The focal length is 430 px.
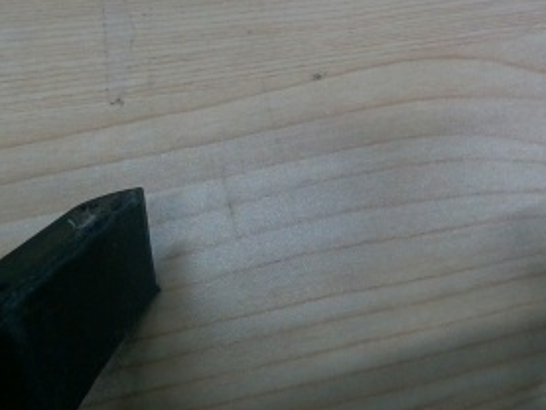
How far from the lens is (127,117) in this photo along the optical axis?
0.118m

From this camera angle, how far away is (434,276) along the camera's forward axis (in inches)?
3.67

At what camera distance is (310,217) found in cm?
10.2

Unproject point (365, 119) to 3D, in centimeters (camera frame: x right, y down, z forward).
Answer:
(2.5, -2.3, 11.1)

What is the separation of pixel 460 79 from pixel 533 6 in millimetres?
39

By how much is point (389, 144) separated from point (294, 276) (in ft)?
0.137

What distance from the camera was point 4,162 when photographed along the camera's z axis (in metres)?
0.116

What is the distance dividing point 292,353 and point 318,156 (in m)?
0.047

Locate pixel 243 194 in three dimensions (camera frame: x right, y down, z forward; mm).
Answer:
(-7, -3, 106)

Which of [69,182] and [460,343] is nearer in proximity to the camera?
[460,343]

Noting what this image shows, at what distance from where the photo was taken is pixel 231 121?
0.376ft

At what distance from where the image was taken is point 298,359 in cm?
9.0

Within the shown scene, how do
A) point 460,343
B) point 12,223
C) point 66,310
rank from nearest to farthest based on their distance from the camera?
1. point 66,310
2. point 460,343
3. point 12,223

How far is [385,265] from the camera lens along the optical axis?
0.313 feet

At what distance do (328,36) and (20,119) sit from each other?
3.43 inches

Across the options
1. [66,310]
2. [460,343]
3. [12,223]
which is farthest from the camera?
[12,223]

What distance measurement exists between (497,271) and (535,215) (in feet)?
0.058

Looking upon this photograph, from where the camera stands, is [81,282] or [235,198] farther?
[235,198]

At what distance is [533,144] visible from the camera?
103mm

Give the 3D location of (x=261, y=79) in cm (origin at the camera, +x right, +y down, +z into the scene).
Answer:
(-0.3, -3.5, 11.9)

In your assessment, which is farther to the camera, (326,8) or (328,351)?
(326,8)

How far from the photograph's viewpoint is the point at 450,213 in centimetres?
9.9

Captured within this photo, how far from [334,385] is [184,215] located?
5.1 cm
